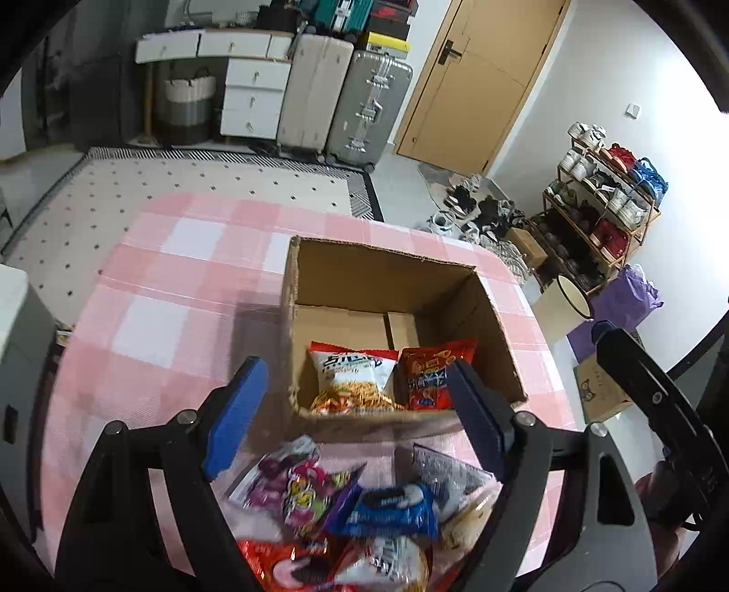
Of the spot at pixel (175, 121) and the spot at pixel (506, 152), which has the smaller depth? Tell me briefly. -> The spot at pixel (175, 121), I think.
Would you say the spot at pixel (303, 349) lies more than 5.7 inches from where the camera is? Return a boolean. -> True
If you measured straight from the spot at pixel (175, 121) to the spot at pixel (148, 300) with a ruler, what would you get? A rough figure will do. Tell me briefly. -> 77 inches
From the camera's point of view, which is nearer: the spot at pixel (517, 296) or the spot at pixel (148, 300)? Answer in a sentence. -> That would be the spot at pixel (148, 300).
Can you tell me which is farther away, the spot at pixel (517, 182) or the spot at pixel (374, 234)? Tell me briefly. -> The spot at pixel (517, 182), by depth.
